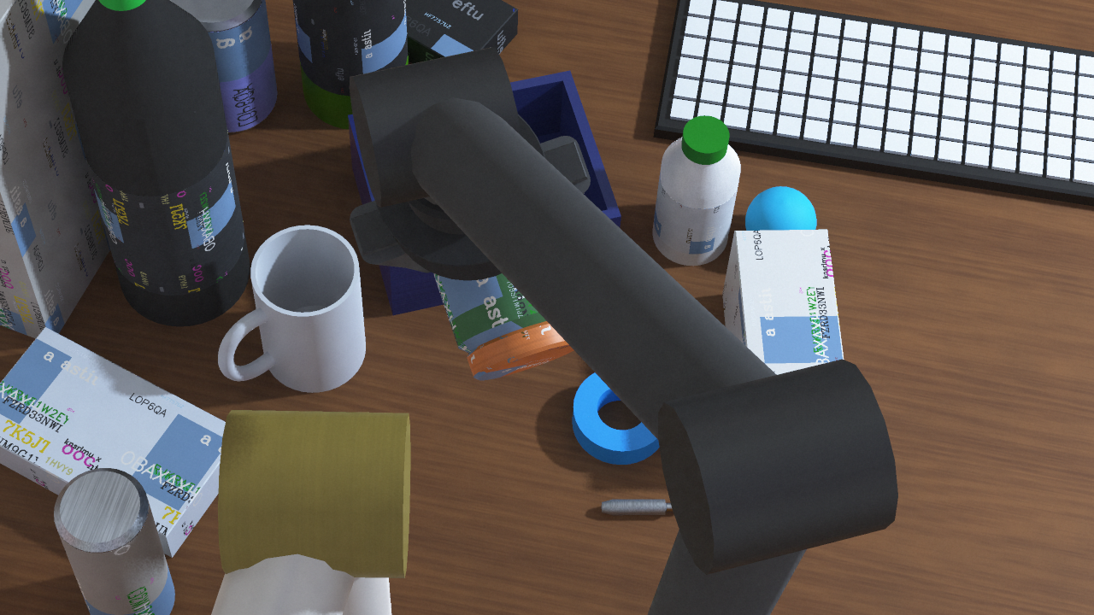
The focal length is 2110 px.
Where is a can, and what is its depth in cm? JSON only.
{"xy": [114, 544], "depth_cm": 118.3}
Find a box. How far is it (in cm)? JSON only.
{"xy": [108, 426], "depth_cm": 133.4}
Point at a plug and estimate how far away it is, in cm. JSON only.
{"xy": [636, 506], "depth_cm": 134.1}
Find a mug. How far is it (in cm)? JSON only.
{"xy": [302, 285], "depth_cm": 139.4}
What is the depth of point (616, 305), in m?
0.72
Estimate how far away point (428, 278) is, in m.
1.39
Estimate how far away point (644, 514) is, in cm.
134.3
